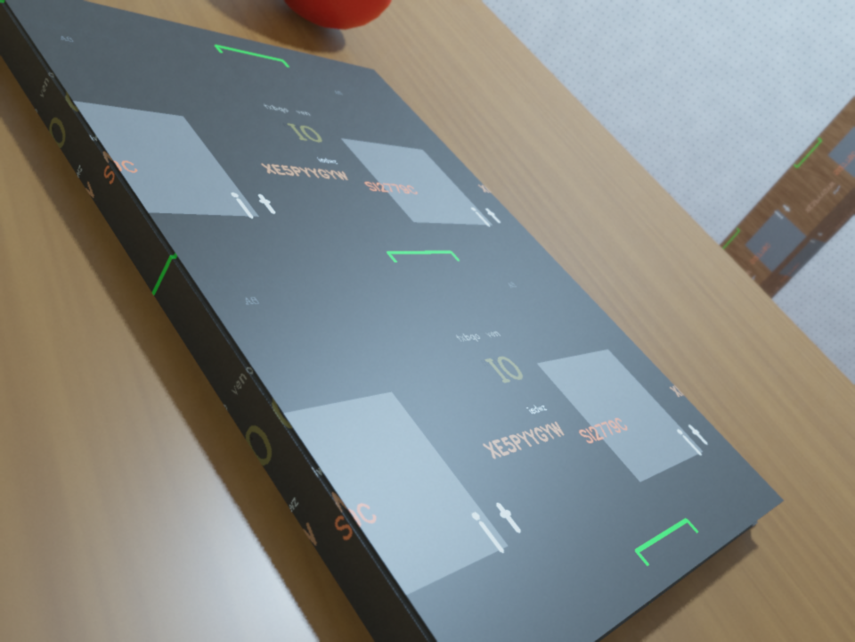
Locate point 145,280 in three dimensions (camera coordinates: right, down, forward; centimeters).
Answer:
(-6.8, -1.0, 20.3)

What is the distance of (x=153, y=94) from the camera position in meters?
0.25

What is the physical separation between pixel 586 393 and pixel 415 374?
0.217 feet

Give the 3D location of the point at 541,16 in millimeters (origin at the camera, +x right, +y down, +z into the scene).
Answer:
(391, -1047, 2891)

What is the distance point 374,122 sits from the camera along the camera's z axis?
32.4 centimetres

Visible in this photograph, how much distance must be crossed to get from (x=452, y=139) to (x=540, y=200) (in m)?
0.05

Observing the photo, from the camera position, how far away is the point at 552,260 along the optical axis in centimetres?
31.7

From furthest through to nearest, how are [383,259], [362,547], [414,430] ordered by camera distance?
[383,259] > [414,430] > [362,547]

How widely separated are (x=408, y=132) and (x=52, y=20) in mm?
137

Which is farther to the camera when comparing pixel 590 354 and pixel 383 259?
pixel 590 354

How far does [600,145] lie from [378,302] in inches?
14.11

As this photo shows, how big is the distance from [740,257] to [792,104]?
1.58 m

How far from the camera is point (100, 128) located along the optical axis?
0.22 meters

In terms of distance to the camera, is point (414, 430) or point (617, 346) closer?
point (414, 430)

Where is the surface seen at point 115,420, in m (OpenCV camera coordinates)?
(-0.062, 0.020, 0.167)

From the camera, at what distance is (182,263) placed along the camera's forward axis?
19.4 centimetres

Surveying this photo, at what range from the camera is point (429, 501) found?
0.18m

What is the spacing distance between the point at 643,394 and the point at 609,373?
0.01 m

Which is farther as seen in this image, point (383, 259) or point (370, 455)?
point (383, 259)

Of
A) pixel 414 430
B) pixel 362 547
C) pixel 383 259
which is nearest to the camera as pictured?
pixel 362 547

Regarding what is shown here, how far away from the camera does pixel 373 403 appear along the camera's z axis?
7.62 inches

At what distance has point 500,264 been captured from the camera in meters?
0.29

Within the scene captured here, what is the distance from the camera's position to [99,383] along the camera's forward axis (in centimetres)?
17.2
